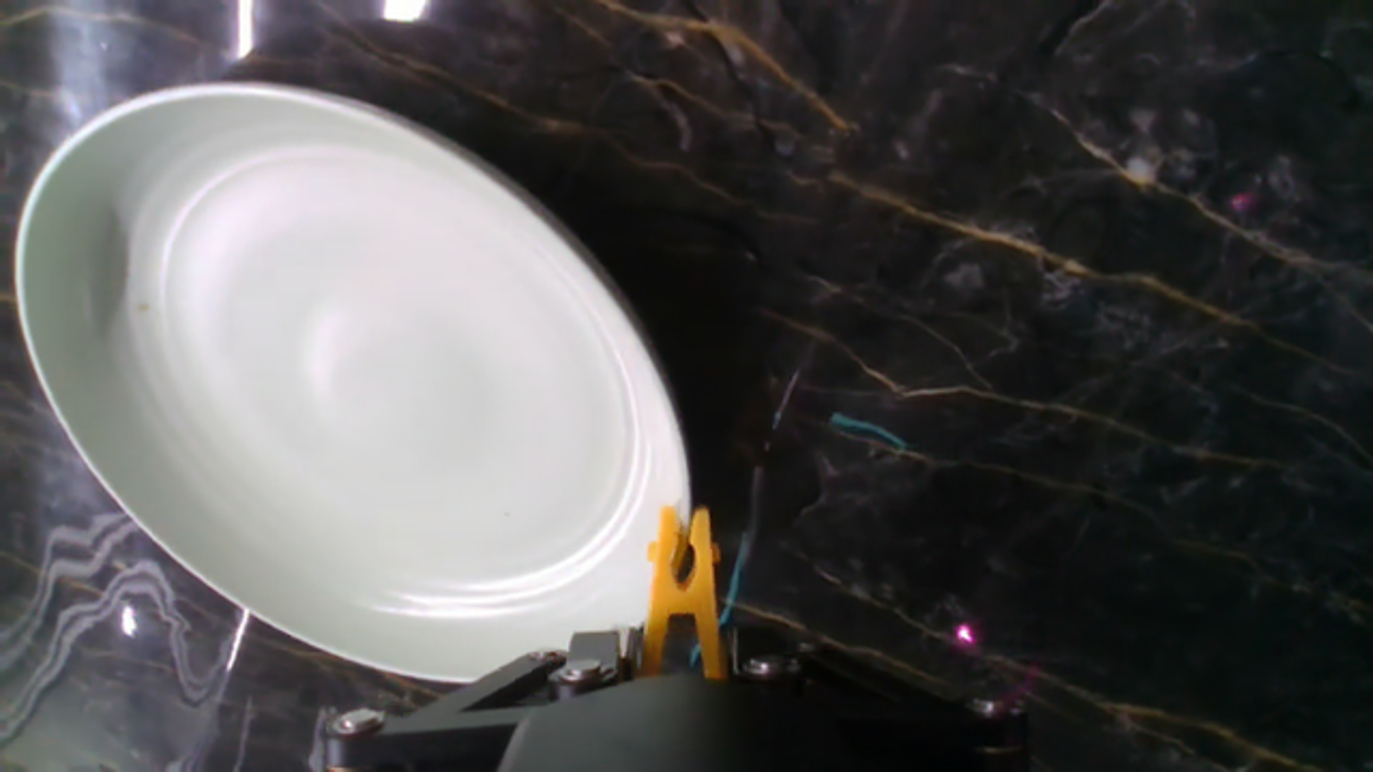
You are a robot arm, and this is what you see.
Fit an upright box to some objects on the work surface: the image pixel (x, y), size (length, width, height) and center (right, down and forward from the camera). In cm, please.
1. white plate: [365, 389]; [19.8, 18.0, 2.8]; [-9.6, 0.7, 29.0] cm

